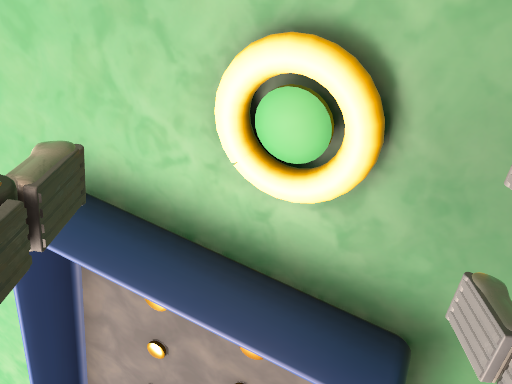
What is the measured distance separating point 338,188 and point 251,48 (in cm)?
10.2

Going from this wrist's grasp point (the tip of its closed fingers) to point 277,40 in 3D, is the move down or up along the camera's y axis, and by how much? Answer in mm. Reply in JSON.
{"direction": "up", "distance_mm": 91}

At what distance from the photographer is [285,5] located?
0.897 ft

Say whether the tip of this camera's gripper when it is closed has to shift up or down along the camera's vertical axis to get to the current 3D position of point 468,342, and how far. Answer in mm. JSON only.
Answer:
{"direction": "down", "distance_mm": 46}

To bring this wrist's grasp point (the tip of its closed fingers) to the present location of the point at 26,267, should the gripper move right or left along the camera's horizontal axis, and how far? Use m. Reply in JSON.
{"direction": "left", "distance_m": 0.067}

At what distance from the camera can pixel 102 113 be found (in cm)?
37.5

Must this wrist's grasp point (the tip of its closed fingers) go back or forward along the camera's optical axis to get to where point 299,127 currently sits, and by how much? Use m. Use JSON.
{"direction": "forward", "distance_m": 0.138}

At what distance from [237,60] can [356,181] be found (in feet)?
0.35

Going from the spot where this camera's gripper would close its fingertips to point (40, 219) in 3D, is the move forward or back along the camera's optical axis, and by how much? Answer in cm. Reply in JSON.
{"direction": "back", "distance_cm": 2.9}

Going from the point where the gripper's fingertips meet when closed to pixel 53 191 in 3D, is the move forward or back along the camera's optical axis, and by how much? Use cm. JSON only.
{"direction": "back", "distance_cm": 2.4}

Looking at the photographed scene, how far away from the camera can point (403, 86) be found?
0.877 feet

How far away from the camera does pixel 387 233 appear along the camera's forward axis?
1.042 ft

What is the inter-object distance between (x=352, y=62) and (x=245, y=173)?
10.4 cm

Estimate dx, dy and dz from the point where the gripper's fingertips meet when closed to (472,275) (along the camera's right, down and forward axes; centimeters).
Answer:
(6.3, 2.5, 0.7)

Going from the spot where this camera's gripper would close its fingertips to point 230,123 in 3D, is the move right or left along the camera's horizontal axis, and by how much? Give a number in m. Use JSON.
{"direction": "left", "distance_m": 0.027}

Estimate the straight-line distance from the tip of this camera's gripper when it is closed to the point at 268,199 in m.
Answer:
0.20

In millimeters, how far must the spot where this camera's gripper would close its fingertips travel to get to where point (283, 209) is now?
199

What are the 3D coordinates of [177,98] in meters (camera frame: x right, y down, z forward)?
(-0.058, -0.069, 0.337)

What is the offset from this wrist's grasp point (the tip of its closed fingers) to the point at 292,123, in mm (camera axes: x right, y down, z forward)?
(13, -46, 139)

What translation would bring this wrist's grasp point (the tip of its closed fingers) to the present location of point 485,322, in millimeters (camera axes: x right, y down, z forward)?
(60, 37, -7)
